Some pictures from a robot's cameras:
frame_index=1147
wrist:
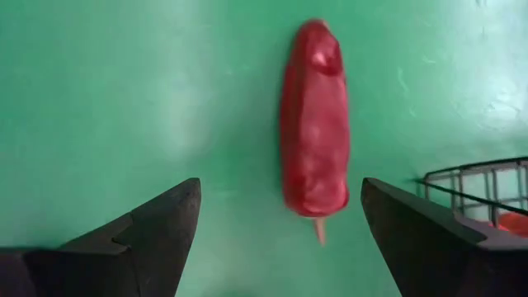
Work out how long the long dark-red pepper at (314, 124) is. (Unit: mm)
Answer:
141 millimeters
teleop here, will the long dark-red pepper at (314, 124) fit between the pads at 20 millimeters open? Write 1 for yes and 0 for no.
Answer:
0
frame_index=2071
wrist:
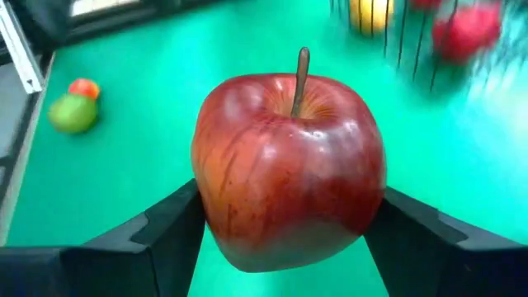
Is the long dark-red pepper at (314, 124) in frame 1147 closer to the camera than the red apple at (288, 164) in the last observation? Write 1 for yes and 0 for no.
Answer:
0
